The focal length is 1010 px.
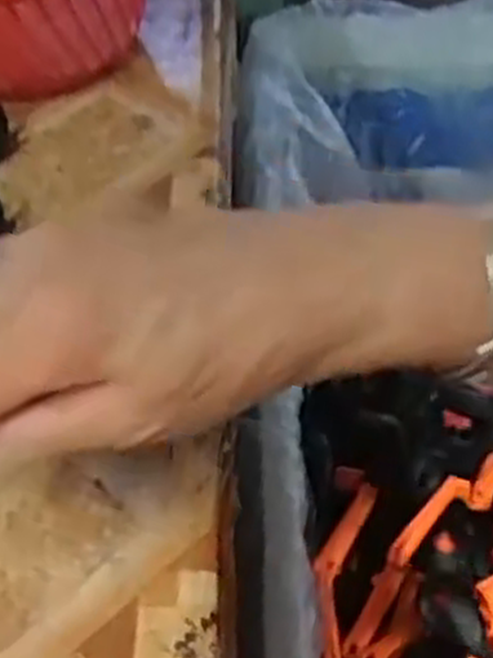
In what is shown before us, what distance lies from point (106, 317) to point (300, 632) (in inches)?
14.66

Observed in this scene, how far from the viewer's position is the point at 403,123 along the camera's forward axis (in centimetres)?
119.3

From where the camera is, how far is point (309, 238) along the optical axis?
0.315m

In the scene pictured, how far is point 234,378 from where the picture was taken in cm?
30.0

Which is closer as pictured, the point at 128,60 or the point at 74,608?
the point at 74,608

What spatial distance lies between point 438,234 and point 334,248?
3.4 cm

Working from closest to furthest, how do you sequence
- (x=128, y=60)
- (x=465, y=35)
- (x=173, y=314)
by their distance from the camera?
(x=173, y=314)
(x=128, y=60)
(x=465, y=35)

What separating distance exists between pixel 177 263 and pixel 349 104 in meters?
0.905

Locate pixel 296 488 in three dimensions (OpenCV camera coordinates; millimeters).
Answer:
(33, 106, 669)

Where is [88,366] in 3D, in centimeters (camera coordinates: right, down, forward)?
(-4.6, 1.1, 29.3)

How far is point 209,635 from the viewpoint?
345mm

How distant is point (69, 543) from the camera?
374 mm

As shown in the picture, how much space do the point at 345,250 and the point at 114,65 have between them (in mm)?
353

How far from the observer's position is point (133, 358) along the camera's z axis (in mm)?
291

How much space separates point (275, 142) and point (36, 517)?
0.628 metres

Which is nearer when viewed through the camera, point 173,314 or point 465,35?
point 173,314

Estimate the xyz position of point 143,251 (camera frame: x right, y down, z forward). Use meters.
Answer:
(-0.030, -0.022, 0.304)

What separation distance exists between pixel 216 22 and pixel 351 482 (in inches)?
12.37

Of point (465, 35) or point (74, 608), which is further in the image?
point (465, 35)

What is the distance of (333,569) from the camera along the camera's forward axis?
666mm

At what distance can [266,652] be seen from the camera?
1.867 feet

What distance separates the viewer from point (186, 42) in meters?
0.645

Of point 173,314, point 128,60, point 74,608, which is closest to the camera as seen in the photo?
point 173,314
